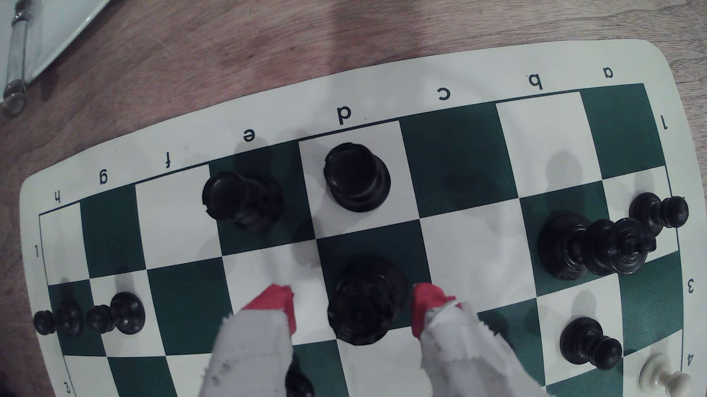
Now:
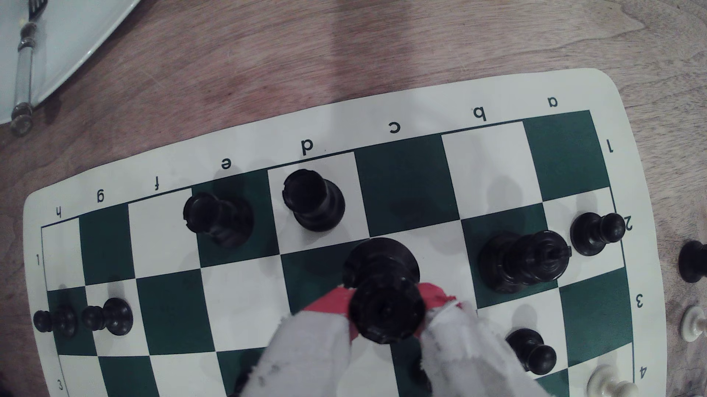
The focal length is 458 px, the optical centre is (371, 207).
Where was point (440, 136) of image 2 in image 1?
[494, 104]
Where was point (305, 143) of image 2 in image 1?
[342, 111]
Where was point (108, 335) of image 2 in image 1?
[118, 334]
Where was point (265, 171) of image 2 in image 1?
[296, 143]
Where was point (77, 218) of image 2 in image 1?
[78, 203]
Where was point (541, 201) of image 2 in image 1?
[601, 179]
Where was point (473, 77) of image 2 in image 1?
[526, 41]
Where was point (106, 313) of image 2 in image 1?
[114, 311]
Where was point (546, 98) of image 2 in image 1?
[601, 68]
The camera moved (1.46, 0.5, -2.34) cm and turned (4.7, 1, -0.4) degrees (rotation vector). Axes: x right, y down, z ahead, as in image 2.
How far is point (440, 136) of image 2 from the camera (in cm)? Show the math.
In image 1: (494, 104)
Lens distortion: too large to triangulate
Depth ≈ 18.8 cm
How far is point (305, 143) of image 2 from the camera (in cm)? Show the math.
In image 1: (342, 111)
Lens distortion: small
With the camera's turn undone = (342, 111) rotated by (-4.7, -1, 0.4) degrees = (335, 149)
Disparity in x = 335 - 305 = 30 px
Pixels from centre = 335 - 371 = -36 px
Depth = (focal length × move right - pixels from centre × move ahead) / disparity = (458 × 1.46 - (-36) × (-2.34)) / 30 = (668.68 - 84.24) / 30 = 584.44 / 30 = 19.5 cm
